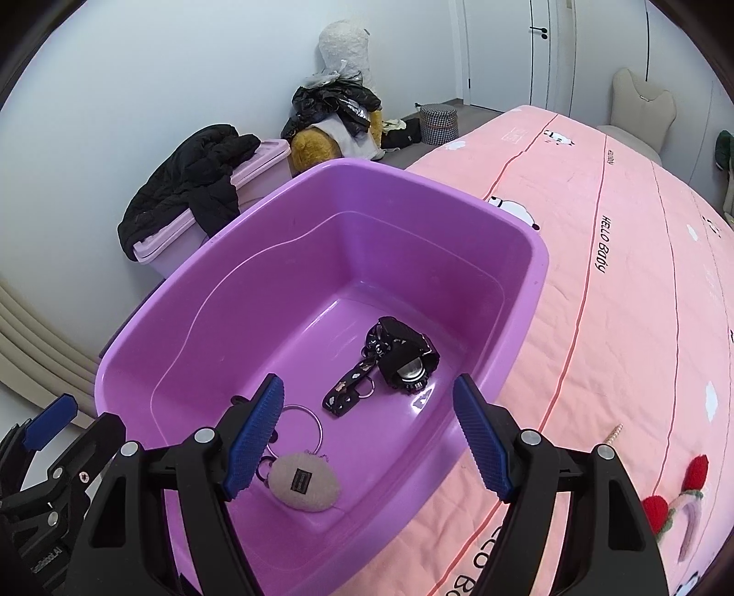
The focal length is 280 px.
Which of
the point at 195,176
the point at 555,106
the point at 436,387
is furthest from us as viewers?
the point at 555,106

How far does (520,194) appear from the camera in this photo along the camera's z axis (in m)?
0.499

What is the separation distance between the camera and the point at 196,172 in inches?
27.11

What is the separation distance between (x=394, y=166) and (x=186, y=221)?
4.000ft

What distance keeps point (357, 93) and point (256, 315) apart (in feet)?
4.671

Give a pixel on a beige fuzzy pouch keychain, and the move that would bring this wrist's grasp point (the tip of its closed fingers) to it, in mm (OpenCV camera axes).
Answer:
[304,481], offset (-65, 131, 111)

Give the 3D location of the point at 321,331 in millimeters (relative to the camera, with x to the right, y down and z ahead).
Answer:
(-64, 25, 378)

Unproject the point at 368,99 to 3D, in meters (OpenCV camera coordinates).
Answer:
(-0.001, -1.126, 1.177)

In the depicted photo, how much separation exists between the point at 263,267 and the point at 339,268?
0.123m

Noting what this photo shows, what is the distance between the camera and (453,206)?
23.7 centimetres

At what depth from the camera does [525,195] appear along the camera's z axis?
0.495m

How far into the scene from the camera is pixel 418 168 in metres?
0.595

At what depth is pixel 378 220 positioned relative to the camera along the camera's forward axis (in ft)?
1.022

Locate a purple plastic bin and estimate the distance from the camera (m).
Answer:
(536, 275), 0.176 m

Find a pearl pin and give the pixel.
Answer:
(613, 433)

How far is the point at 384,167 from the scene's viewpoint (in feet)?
0.867

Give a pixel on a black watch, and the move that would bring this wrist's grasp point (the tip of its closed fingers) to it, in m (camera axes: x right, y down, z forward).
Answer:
[405,355], offset (0.037, 0.007, 0.160)

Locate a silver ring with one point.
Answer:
[303, 424]

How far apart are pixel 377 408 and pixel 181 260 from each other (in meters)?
0.862

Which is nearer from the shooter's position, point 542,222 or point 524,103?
point 542,222

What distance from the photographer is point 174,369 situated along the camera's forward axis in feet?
0.774

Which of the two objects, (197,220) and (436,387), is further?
(197,220)

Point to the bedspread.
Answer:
(619,229)
